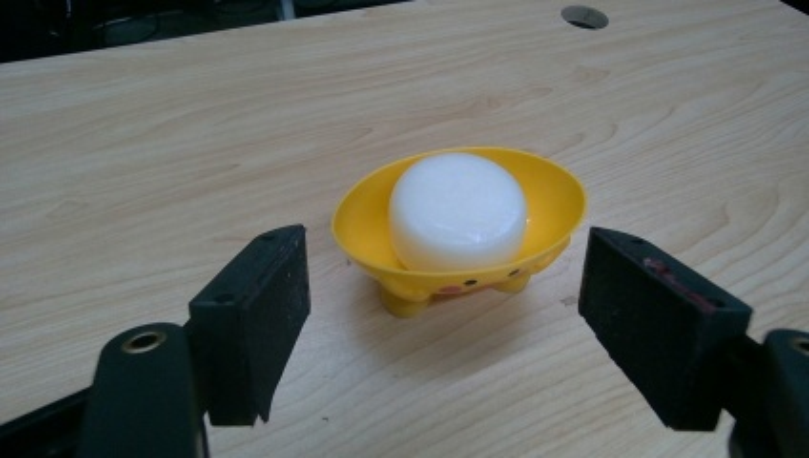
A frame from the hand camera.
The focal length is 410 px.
Q1. Check whether the width of the white ball at (456,214) is under 5 inches.
A1. Yep

Q2. How far does the white ball at (456,214) lie from the point of view of this shot? Answer in inches. Roughly is fine.
A2. The estimated depth of the white ball at (456,214) from the camera is 7 inches.

Q3. From where this photo was taken, how far away is the yellow duck bowl at (552,186)? Answer in inches. Roughly is fine.
A3. In camera coordinates, the yellow duck bowl at (552,186) has a depth of 9 inches.

